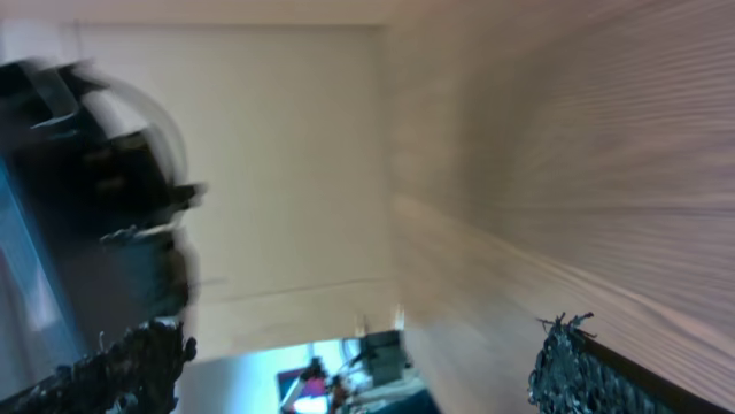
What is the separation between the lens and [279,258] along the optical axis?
92.7 cm

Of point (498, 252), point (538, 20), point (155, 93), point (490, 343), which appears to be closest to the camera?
point (538, 20)

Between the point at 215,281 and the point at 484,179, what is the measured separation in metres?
0.698

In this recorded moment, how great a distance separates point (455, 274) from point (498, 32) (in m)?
0.348

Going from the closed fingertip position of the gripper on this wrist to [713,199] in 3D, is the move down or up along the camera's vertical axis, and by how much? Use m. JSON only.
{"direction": "up", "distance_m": 0.038}

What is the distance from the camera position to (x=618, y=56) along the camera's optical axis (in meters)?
0.271

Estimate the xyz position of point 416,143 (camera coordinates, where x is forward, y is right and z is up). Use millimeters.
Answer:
(688, 96, 114)

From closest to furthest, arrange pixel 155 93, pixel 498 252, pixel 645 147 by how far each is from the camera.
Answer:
pixel 645 147
pixel 498 252
pixel 155 93

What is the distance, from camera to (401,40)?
710 mm

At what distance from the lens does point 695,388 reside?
244 mm

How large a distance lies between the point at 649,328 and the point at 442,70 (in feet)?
1.351

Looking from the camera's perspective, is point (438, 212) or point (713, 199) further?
point (438, 212)

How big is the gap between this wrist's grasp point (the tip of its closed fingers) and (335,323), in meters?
0.937

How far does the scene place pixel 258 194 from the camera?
897mm

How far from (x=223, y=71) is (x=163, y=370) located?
2.861 ft

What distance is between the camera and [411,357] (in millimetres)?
879

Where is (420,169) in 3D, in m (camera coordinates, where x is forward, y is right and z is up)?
(0.683, 0.104, 0.065)

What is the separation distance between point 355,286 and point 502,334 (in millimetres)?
551

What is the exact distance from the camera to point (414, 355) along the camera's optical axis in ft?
2.815

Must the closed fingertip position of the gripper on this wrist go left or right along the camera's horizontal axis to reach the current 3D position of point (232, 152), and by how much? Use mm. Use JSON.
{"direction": "left", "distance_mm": 308}

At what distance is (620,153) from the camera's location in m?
0.277

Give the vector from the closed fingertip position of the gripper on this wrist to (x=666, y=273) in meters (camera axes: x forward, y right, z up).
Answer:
(0.159, 0.208, -0.012)

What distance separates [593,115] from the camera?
298 millimetres

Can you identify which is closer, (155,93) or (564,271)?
(564,271)

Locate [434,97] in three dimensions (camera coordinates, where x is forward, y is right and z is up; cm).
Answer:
(59.1, 11.2, 17.1)

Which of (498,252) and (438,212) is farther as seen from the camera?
(438,212)

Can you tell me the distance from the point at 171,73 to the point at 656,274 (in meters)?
0.912
